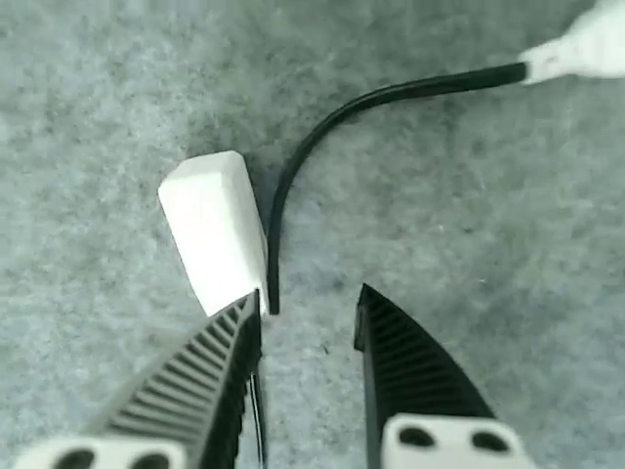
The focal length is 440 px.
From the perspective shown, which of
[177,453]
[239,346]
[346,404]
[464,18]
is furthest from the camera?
[346,404]

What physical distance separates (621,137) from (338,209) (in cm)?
9.9

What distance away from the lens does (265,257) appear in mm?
151

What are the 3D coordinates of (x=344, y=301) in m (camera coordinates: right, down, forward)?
(0.013, 0.025, 0.167)

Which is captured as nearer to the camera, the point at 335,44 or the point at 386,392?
the point at 386,392

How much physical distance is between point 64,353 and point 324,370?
0.331ft

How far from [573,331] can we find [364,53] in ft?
0.45

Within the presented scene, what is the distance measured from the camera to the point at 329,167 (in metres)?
0.15

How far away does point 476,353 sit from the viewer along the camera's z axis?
178 mm

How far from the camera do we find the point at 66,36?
0.432 ft

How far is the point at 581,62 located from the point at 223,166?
116 mm

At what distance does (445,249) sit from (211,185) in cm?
8.8

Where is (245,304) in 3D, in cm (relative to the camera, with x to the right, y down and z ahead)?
(-1.8, 1.9, 11.8)

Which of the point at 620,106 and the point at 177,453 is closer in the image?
the point at 177,453

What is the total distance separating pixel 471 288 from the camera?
0.17m

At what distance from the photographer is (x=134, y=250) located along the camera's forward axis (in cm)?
15.6

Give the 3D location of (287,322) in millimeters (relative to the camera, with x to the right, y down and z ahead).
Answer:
(-9, 34, 170)

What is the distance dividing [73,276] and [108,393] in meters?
0.05

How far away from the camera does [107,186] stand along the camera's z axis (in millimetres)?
148

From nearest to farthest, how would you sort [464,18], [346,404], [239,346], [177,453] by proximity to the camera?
[177,453] → [239,346] → [464,18] → [346,404]

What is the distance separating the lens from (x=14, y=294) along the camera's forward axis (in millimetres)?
160

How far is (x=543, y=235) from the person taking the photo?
6.34 inches
